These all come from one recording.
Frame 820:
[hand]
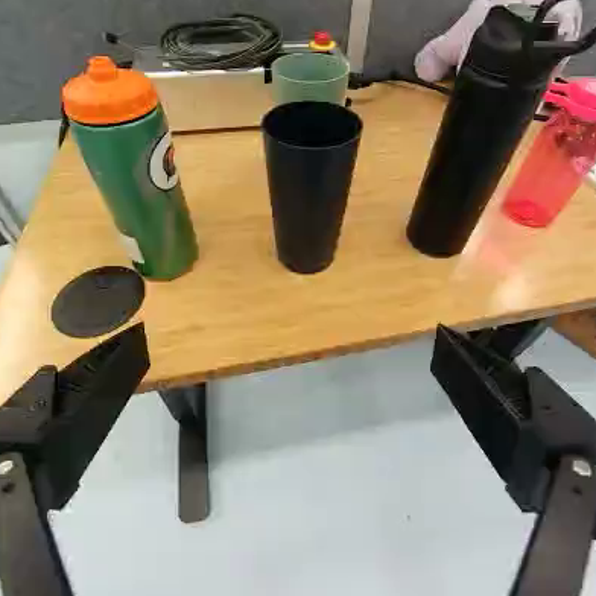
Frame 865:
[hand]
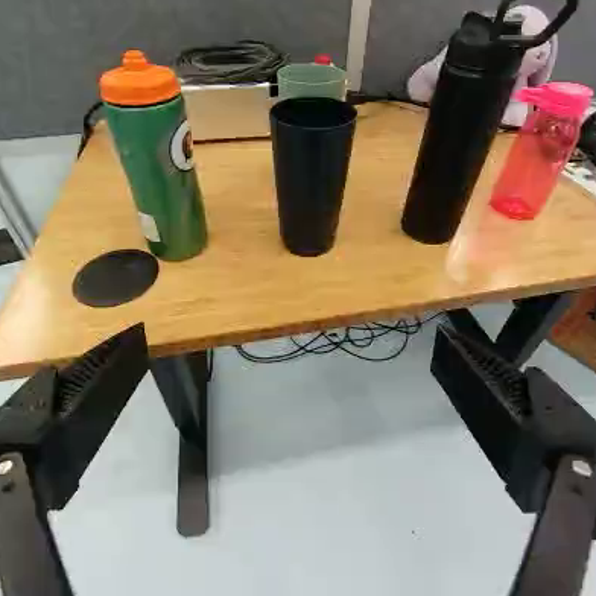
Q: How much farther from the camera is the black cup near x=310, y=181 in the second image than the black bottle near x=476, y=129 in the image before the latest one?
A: 0.053m
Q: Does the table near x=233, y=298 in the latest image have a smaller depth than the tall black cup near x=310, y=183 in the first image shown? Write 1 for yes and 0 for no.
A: 0
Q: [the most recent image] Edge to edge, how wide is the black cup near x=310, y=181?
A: ~0.076m
